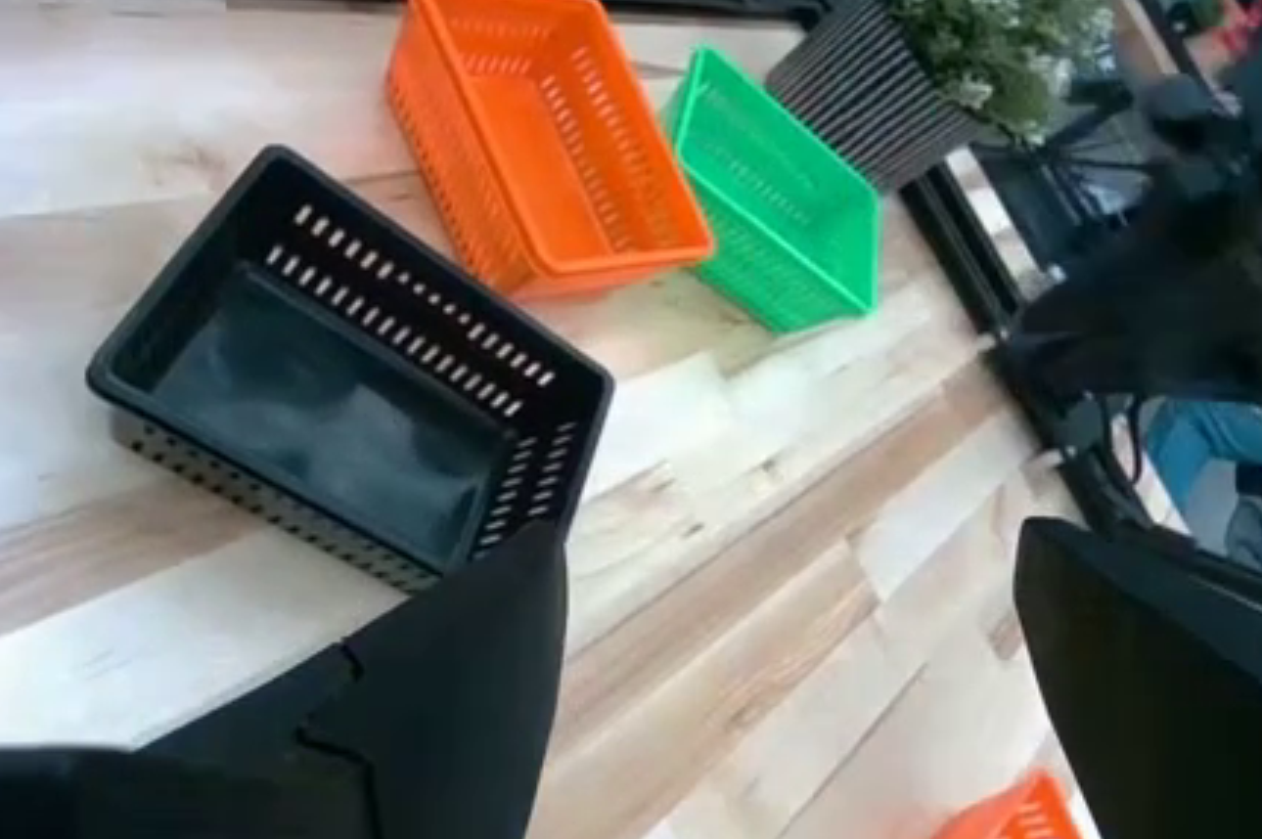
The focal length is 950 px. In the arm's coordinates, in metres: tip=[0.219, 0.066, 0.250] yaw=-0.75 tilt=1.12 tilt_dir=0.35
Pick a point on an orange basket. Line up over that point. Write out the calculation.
Orange basket: at (515, 95)
Spot straight below the gripper: (123, 834)
Gap right in the picture: about 0.075 m
Gap up in the picture: about 0.370 m
Picture right, in the arm's axes = (cos(yaw), sin(yaw)) = (cos(-0.75), sin(-0.75)) = (0.732, -0.682)
Picture up, in the arm's axes = (-sin(yaw), cos(yaw)) = (0.682, 0.732)
Move = gap right * picture right + gap up * picture up = 0.075 * (0.732, -0.682) + 0.370 * (0.682, 0.732) = (0.307, 0.220) m
Goal = tip + move = (0.219, 0.066) + (0.307, 0.220) = (0.526, 0.286) m
Length of the move = sqrt(0.307^2 + 0.220^2) = 0.378 m
Lined up before the move (within 0.02 m)? 0.378 >= 0.02, so no
